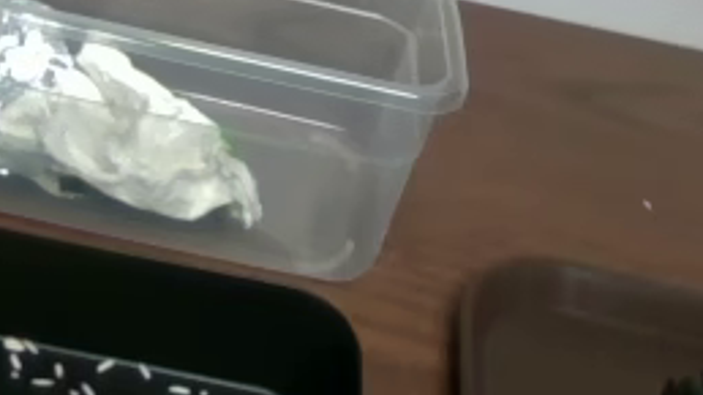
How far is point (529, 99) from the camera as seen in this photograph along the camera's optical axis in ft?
1.734

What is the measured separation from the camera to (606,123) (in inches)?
20.81

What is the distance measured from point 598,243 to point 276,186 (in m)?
0.174

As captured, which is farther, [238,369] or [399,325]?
[399,325]

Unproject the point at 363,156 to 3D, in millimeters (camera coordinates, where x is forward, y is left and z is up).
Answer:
(322, -4, 15)

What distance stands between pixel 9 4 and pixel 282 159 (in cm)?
11.1

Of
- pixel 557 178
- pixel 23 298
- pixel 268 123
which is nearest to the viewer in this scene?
pixel 23 298

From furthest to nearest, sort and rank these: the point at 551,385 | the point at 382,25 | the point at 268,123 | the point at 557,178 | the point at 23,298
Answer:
1. the point at 557,178
2. the point at 382,25
3. the point at 551,385
4. the point at 268,123
5. the point at 23,298

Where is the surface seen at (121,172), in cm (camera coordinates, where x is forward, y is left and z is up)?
(32.8, 8.7, 0.9)

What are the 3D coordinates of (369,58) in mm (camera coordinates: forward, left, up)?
(414, -8, 65)

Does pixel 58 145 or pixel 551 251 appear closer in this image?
pixel 58 145

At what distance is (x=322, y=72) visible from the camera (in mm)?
298

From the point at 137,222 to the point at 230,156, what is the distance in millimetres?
50

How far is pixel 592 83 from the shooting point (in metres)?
0.567

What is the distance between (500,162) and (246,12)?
0.503 ft

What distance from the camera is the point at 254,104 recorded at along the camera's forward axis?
30.8 cm

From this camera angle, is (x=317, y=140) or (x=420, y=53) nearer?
(x=317, y=140)

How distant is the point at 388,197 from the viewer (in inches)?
13.36

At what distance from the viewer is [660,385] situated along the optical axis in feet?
1.189

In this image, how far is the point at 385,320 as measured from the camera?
35.4 cm

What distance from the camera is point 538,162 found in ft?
1.559

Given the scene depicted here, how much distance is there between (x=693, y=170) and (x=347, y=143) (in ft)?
0.875

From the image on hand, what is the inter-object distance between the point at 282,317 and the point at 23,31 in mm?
132
